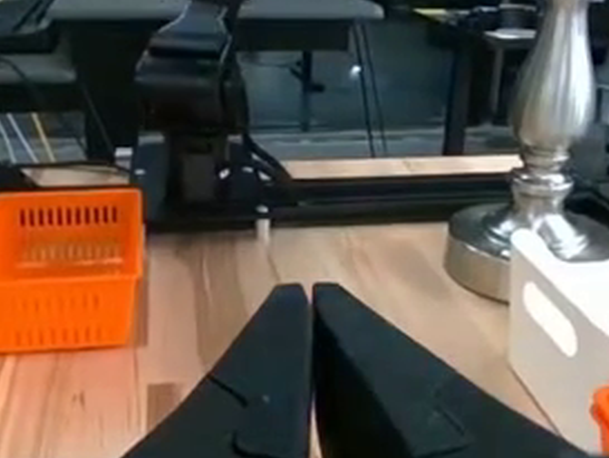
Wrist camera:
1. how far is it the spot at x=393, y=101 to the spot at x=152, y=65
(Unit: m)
Roughly 2.997 m in a straight line.
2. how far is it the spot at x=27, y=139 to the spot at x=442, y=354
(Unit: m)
Roughly 0.695 m in a straight line.
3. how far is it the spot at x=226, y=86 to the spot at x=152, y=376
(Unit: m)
Roughly 0.263 m in a straight line.
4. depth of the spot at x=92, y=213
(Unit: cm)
The spot at x=92, y=213 sits about 55.1 cm away.
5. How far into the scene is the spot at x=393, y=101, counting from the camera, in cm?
About 349.1 cm from the camera.
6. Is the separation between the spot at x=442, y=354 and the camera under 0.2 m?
no
